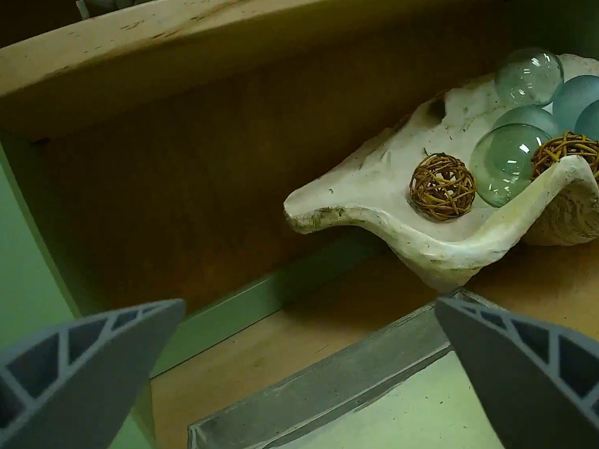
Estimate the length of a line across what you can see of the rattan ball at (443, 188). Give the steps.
Physical size: about 7.6 cm
Opposite edges: (411, 176), (473, 200)
Size in pixels = sqrt((473 - 411)^2 + (200 - 176)^2) = 66 px
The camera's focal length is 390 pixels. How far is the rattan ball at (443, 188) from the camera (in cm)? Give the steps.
Depth = focal length * physical size / size in pixels = 390 * 7.6 / 66 = 44.9 cm
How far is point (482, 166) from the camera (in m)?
0.465
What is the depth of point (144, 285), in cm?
51.3
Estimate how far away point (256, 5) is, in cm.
27.8
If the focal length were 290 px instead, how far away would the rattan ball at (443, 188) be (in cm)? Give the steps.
Depth = focal length * physical size / size in pixels = 290 * 7.6 / 66 = 33.4 cm
